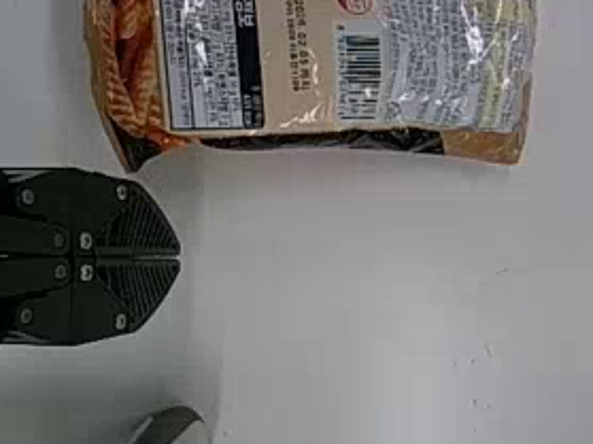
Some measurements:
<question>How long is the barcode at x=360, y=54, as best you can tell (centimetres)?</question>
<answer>4 cm</answer>
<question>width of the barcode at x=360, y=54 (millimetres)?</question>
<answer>19 mm</answer>
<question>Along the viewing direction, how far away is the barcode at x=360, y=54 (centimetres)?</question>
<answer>20 cm</answer>
